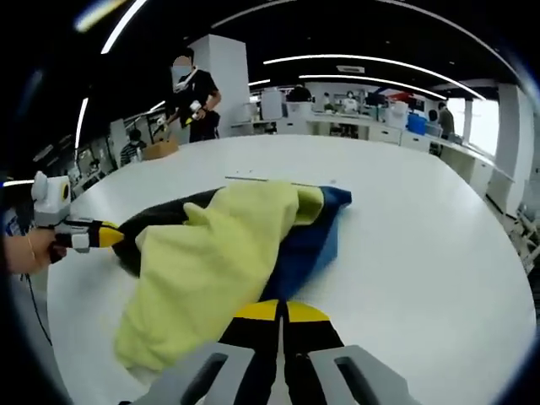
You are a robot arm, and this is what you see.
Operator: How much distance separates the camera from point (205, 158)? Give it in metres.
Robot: Around 0.637 metres.
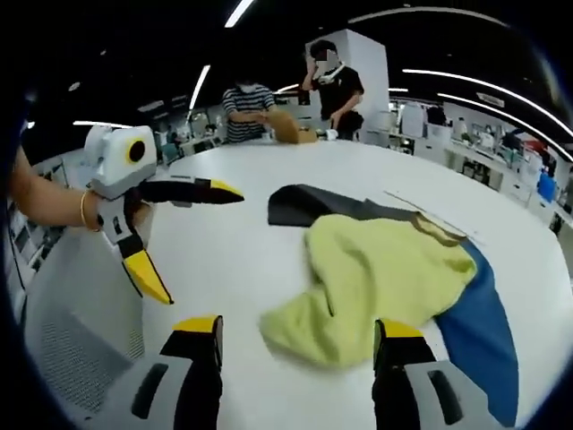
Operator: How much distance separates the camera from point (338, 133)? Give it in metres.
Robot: Around 1.363 metres.
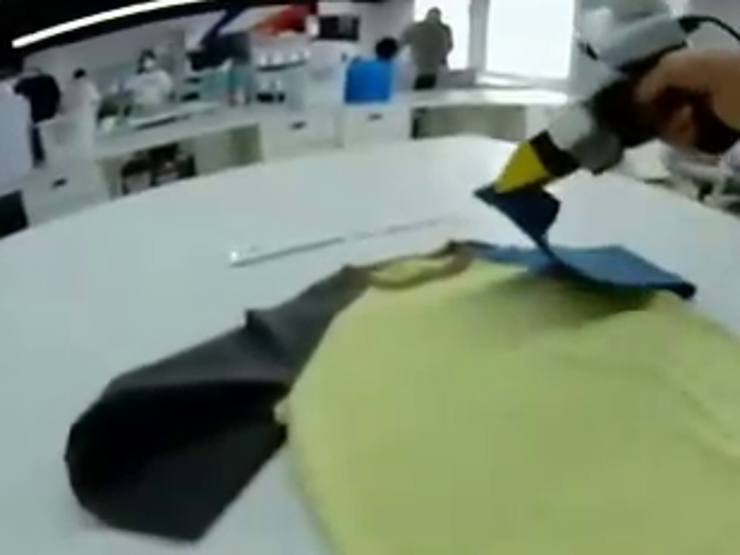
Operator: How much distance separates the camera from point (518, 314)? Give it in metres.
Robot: Around 0.394 metres.
